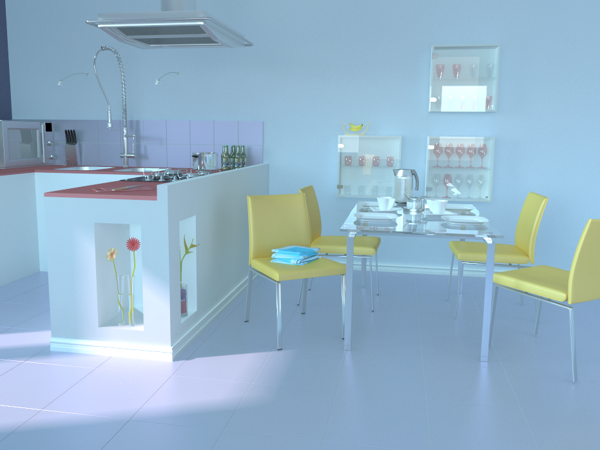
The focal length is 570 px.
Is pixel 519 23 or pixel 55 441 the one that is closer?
pixel 55 441

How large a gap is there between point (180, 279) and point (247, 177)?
1167 mm

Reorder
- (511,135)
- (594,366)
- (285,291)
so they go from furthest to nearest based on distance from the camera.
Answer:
(511,135), (285,291), (594,366)

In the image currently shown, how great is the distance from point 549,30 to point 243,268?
2633mm

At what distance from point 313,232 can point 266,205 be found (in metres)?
0.54

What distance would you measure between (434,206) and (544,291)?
79cm

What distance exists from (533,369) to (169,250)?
1.71 meters

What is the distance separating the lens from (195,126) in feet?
14.6

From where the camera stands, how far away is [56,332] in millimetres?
2689

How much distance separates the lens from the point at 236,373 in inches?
97.4

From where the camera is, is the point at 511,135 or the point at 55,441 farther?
the point at 511,135

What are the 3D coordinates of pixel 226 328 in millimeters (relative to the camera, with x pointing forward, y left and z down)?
(3041, 391, 550)

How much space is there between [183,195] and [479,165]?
2.23 metres

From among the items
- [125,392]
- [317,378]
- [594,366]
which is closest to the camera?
[125,392]

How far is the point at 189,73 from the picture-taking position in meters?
4.40

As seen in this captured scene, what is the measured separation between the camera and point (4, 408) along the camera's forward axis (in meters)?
2.13

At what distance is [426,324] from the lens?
316 centimetres

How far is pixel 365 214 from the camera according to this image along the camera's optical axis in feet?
10.1

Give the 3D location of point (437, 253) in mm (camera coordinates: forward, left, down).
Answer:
(4281, -1023, 209)

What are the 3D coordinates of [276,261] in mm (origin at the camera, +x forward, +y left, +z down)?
(2916, 119, 186)

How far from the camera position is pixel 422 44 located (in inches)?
160

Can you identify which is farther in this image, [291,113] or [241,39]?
[291,113]

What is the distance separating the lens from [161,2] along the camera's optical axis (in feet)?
10.7
